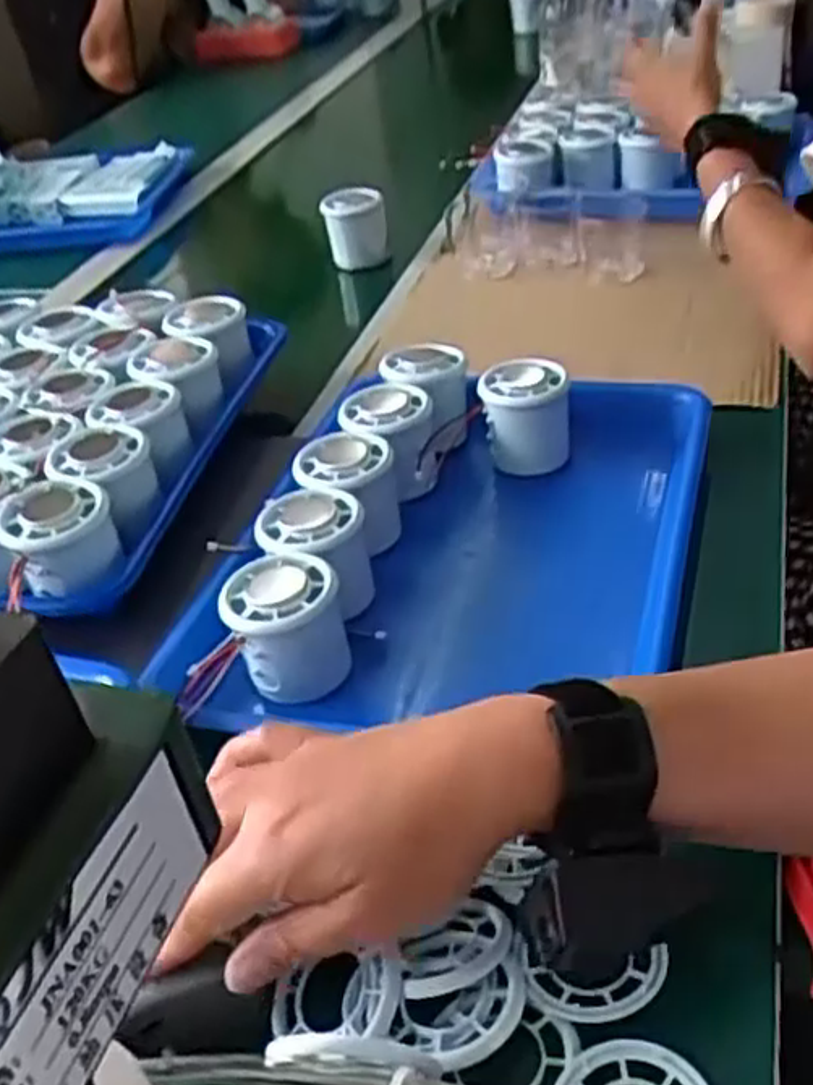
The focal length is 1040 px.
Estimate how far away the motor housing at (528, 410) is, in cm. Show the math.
Edge pixels: (522, 357), (522, 477)
Physical size ≈ 7.3 cm
Size in pixels = 477 − 357 = 120 px
Depth = focal length × physical size ÷ size in pixels = 1040 × 7.3 ÷ 120 = 63.3 cm
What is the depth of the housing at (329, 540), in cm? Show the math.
Edge pixels: (265, 503), (375, 595)
Physical size ≈ 7.5 cm
Size in pixels = √((375 − 265)² + (595 − 503)²) = 143 px
Depth = focal length × physical size ÷ size in pixels = 1040 × 7.5 ÷ 143 = 54.5 cm
